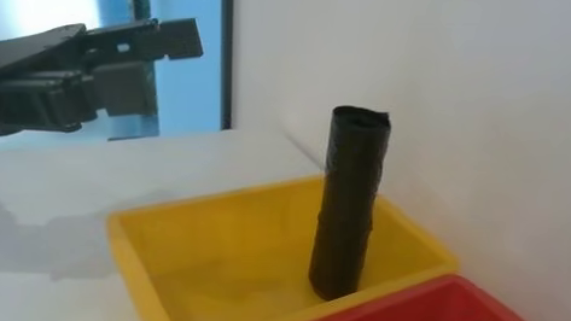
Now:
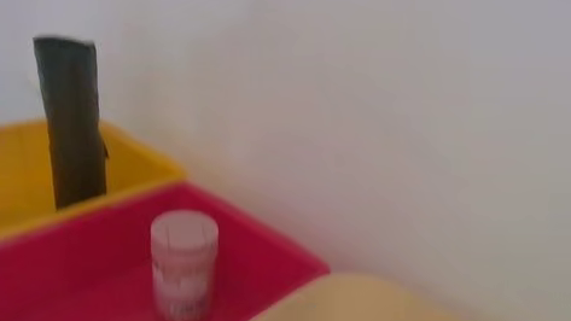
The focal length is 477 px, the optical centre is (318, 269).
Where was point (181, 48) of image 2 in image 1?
[470, 120]
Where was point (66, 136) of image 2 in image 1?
[341, 214]
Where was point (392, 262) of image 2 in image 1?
out of view
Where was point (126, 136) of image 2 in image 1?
[387, 208]
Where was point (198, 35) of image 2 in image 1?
[498, 108]
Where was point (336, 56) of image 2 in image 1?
out of view
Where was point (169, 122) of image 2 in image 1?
[434, 195]
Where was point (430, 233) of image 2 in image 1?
out of view
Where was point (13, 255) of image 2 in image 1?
out of view
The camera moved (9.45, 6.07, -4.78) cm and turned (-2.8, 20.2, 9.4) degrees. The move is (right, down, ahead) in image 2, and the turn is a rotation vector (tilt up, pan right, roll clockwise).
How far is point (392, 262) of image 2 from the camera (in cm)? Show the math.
In image 1: out of view, so can't triangulate
Depth by eye: about 39.5 cm
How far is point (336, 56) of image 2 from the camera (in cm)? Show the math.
In image 1: out of view, so can't triangulate
Depth by eye: about 35.9 cm
